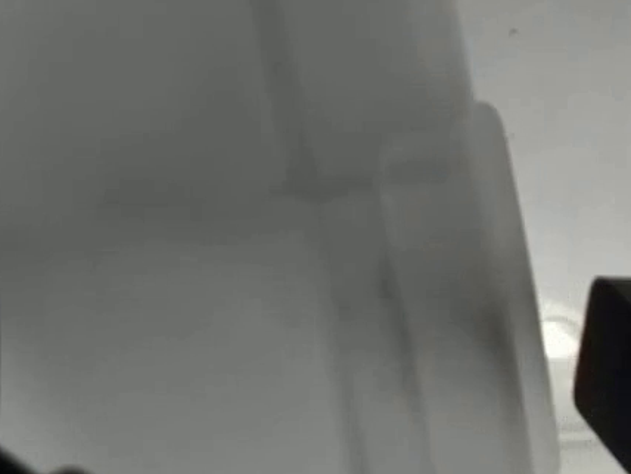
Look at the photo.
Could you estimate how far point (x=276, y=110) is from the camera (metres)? That's 0.157 metres.
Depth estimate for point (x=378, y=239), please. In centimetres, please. 16.2 centimetres.
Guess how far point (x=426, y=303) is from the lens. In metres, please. I'd estimate 0.165 metres.
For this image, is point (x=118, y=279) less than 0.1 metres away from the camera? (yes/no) No
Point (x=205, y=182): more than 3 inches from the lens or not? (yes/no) Yes
